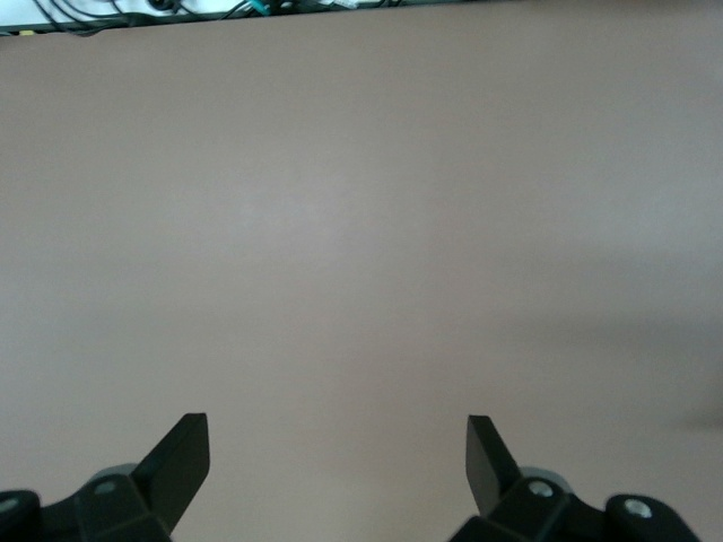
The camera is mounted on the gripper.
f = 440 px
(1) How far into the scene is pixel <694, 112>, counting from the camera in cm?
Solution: 51.8
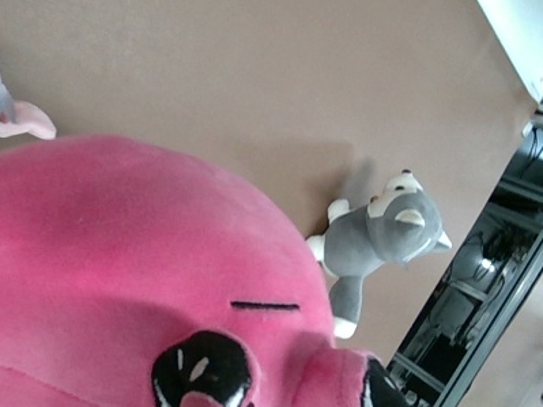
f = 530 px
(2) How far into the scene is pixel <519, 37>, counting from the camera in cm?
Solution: 100.3
